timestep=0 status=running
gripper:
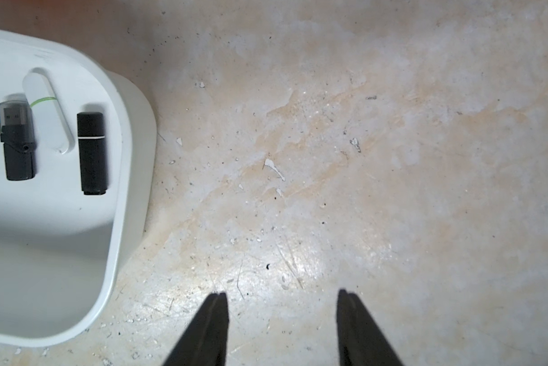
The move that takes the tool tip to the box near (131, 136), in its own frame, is 7.6 cm to the left, 1.6 cm up and 8.5 cm forward.
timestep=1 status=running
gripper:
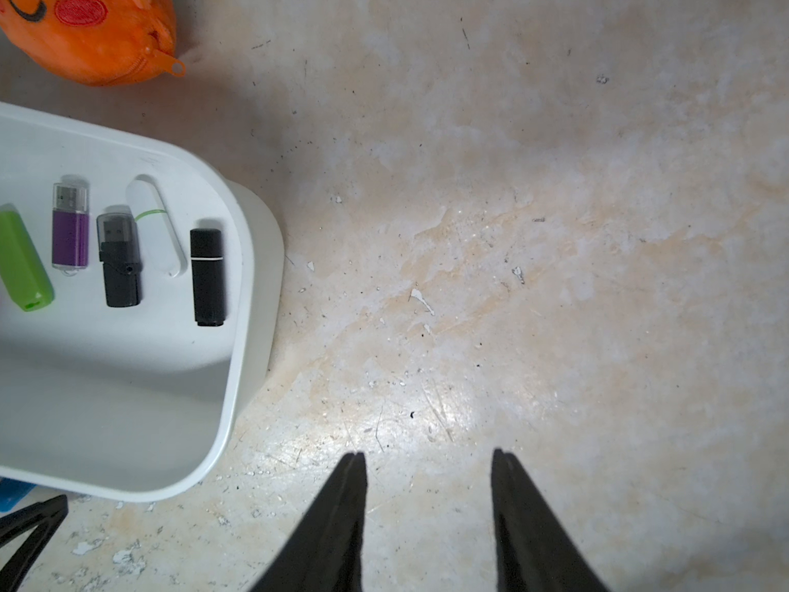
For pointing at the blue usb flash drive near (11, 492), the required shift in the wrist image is down.
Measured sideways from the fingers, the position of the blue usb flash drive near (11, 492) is 26.5 cm to the left.
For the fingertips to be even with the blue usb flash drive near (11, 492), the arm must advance 8.0 cm.
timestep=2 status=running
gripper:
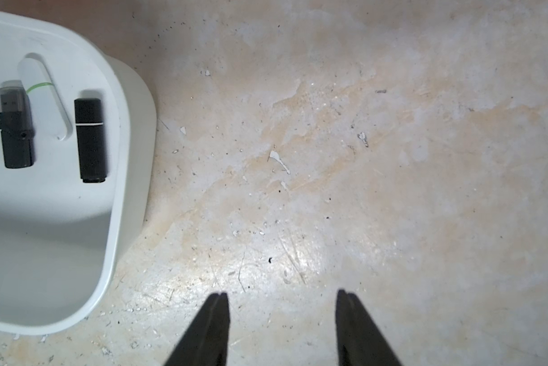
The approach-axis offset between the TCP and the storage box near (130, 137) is 7.9 cm.
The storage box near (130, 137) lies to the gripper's left.
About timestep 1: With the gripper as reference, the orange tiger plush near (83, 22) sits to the left.
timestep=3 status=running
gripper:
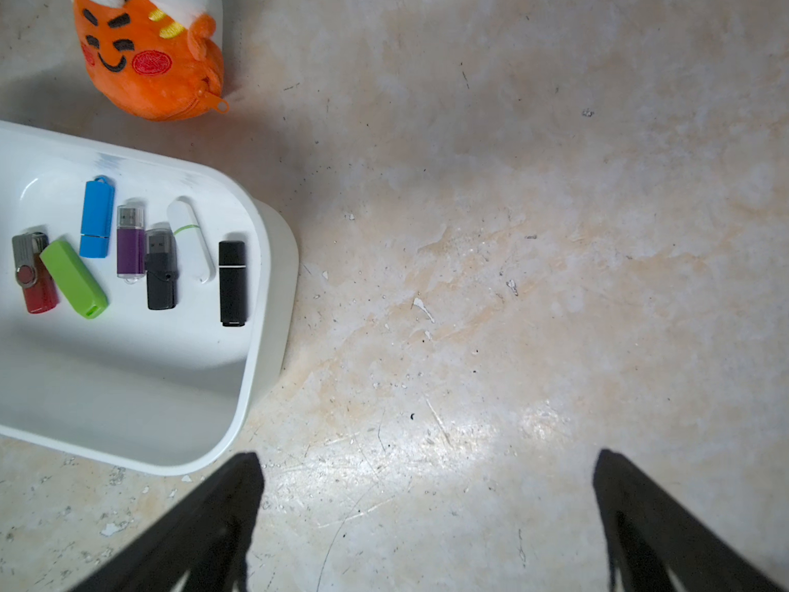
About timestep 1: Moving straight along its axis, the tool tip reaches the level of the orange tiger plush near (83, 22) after 13.3 cm.
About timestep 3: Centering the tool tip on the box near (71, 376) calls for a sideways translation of 24.9 cm to the left.
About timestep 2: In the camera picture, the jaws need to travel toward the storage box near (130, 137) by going up.
